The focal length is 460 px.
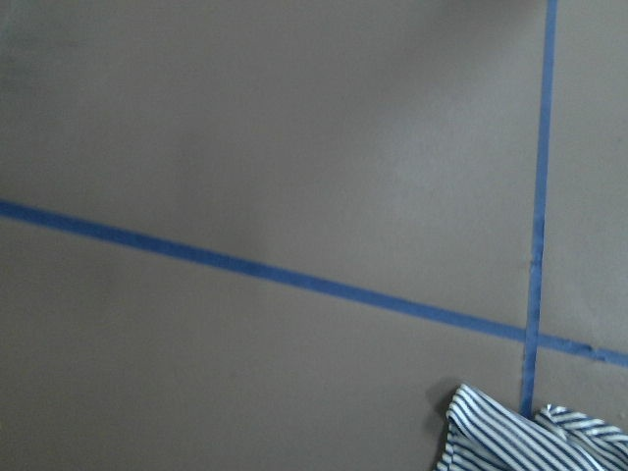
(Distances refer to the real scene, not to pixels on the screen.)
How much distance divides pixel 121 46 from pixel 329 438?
0.950 ft

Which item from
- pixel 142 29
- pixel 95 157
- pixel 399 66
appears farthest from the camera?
pixel 399 66

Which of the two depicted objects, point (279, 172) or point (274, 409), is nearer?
point (274, 409)

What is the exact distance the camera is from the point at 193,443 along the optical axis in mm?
262

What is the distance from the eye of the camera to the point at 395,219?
321 millimetres

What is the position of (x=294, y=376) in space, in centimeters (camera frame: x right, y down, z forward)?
(-1.2, 8.6, 28.2)

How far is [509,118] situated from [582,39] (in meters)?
0.119

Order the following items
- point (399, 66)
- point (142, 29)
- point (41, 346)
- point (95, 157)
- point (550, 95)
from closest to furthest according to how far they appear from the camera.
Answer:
point (41, 346) → point (95, 157) → point (142, 29) → point (399, 66) → point (550, 95)

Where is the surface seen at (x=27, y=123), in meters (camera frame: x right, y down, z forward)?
(-0.178, -0.071, 0.283)

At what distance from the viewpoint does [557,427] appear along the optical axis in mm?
303

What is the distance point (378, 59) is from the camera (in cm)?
35.0

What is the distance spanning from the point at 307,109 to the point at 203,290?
14.7cm

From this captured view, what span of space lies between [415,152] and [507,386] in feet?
0.576

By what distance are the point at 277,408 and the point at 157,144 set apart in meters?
0.184

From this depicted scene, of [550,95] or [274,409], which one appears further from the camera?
[550,95]

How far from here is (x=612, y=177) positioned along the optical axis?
14.68 inches

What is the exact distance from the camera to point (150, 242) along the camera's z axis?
0.928 feet

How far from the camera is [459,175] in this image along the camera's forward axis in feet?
1.117

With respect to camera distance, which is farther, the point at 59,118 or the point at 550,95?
the point at 550,95

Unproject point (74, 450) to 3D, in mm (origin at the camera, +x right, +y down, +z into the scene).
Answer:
(-132, 118, 250)

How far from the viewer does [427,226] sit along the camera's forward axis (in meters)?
0.324

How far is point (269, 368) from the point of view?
280mm

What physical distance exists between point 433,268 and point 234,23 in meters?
0.227
